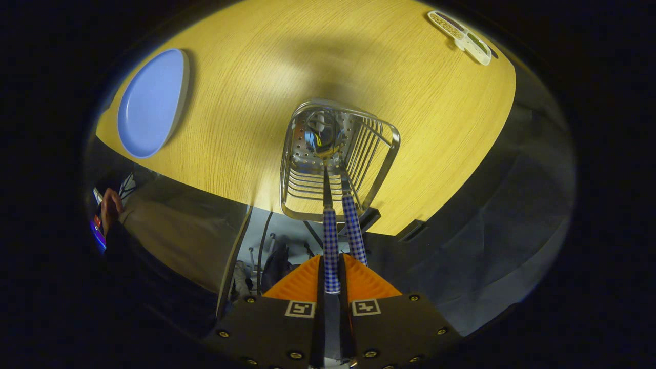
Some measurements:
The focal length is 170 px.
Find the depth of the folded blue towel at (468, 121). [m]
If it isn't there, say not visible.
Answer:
not visible
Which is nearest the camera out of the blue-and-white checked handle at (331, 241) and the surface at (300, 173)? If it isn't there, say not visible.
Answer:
The blue-and-white checked handle at (331, 241)
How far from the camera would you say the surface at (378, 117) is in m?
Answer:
0.186 metres
